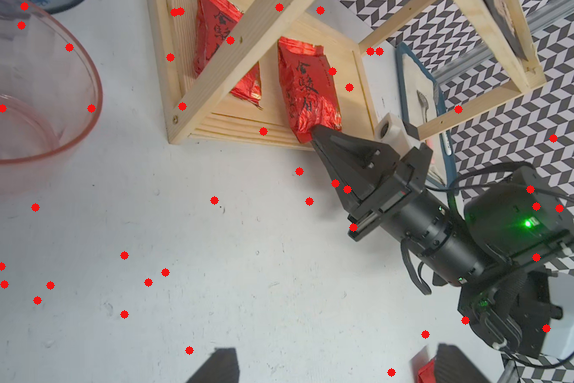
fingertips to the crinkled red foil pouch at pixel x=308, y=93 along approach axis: 0.240m.
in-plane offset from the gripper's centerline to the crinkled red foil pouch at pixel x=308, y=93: 0.014m left, 0.039m up.
